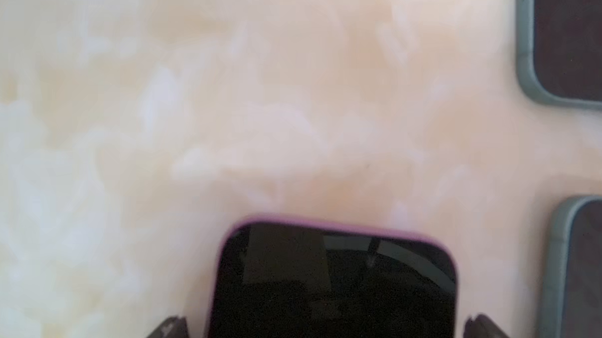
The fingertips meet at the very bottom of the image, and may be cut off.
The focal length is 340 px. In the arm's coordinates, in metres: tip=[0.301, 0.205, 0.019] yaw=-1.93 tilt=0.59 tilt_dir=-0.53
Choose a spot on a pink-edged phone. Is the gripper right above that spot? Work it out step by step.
Pink-edged phone: at (325, 337)
Where the gripper would land: (320, 336)
Offset right in the image ≈ 0.001 m
Offset up in the image ≈ 0.000 m
Image right, in the arm's axes = (cos(yaw), sin(yaw)) = (cos(-1.93), sin(-1.93)) = (-0.352, -0.936)
Image up, in the arm's axes = (-sin(yaw), cos(yaw)) = (0.936, -0.352)
Move = offset right × image right + offset up × image up = 0.001 × (-0.352, -0.936) + 0.000 × (0.936, -0.352) = (0.000, -0.001) m
New position = tip + move = (0.301, 0.205) + (0.000, -0.001) = (0.301, 0.204) m
Length of the move = √(0.000² + (-0.001)²) = 0.001 m
Lined up (within 0.02 m)? 0.001 < 0.02, so yes
